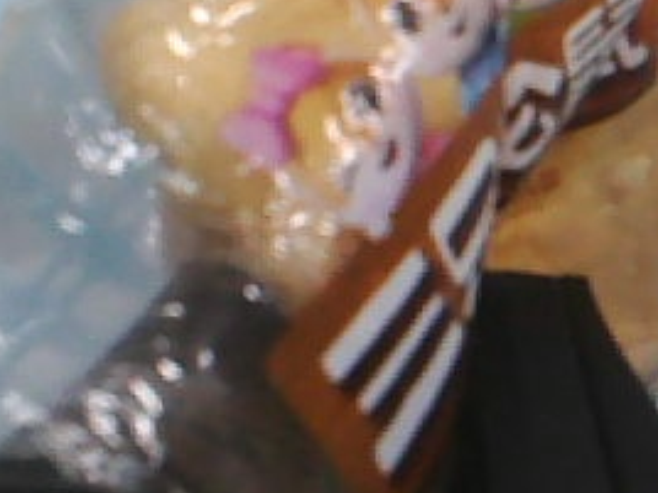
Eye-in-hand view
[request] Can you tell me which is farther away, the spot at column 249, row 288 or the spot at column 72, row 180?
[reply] Of the spot at column 249, row 288 and the spot at column 72, row 180, the one farther from the camera is the spot at column 72, row 180.
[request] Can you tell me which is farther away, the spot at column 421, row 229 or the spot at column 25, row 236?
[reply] Of the spot at column 421, row 229 and the spot at column 25, row 236, the one farther from the camera is the spot at column 25, row 236.
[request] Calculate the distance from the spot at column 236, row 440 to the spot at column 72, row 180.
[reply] In the real scene, the spot at column 236, row 440 and the spot at column 72, row 180 are separated by 4.7 centimetres, point to point.
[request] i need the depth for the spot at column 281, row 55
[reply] Measured from the camera, the spot at column 281, row 55 is 10.1 centimetres away.
